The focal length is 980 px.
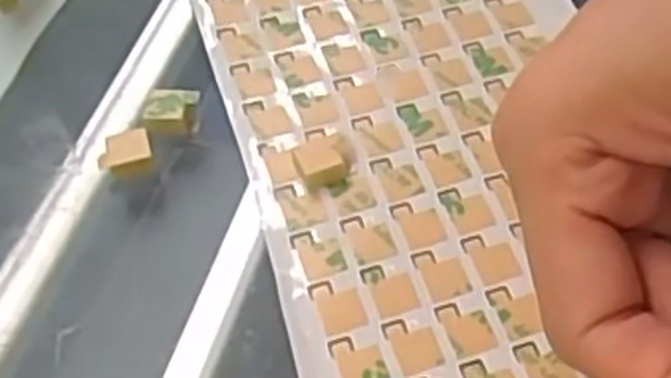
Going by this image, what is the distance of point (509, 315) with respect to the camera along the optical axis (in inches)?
8.22

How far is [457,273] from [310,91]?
0.067 m

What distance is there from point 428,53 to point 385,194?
4.9 cm

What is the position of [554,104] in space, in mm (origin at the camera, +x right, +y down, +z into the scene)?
(39, -15, 173)

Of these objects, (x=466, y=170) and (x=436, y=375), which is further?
(x=466, y=170)

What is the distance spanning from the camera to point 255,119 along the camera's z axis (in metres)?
0.248

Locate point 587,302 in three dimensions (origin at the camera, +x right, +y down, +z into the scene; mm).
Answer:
(44, 20, 171)

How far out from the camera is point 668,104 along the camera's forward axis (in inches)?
6.52

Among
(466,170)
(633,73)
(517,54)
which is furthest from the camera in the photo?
(517,54)

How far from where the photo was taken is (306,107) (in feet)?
0.824

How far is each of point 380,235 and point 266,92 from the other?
0.180 ft

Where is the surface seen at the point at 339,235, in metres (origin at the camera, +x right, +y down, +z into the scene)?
(0.001, 0.011, 0.225)

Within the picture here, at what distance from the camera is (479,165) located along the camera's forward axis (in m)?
0.234

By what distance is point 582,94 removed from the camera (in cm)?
16.9

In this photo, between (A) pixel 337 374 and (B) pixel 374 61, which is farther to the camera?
(B) pixel 374 61

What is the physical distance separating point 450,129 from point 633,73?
0.262 ft

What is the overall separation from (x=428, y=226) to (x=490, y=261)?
1.7cm

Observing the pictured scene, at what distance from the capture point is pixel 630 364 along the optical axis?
0.549ft

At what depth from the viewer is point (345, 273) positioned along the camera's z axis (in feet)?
0.715

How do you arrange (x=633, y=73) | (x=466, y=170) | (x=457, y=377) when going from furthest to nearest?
1. (x=466, y=170)
2. (x=457, y=377)
3. (x=633, y=73)

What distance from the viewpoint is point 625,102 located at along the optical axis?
0.167m

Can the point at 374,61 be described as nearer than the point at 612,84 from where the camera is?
No
